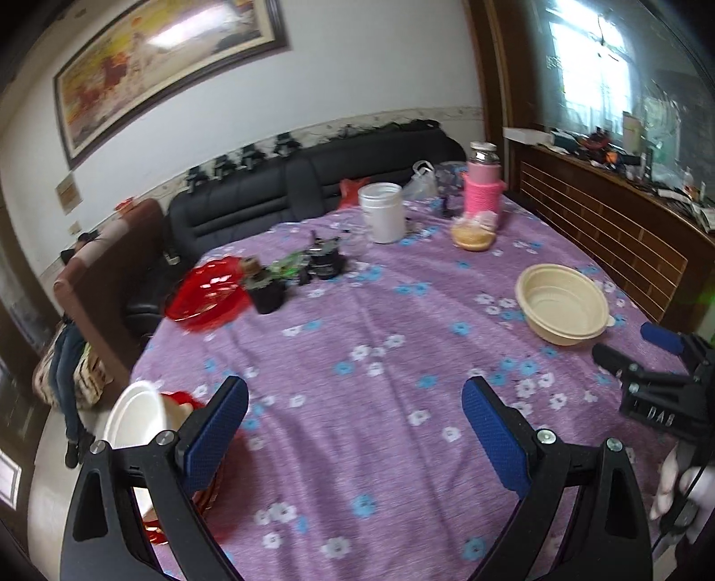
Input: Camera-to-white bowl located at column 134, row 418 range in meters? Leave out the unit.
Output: 0.220
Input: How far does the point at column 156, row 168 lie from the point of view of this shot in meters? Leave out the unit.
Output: 1.338
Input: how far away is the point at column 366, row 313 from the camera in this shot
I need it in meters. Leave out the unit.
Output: 0.406
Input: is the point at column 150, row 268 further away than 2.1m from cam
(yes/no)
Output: no
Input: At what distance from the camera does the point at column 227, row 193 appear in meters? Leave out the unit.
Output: 1.343
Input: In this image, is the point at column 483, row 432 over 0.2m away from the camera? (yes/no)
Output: no
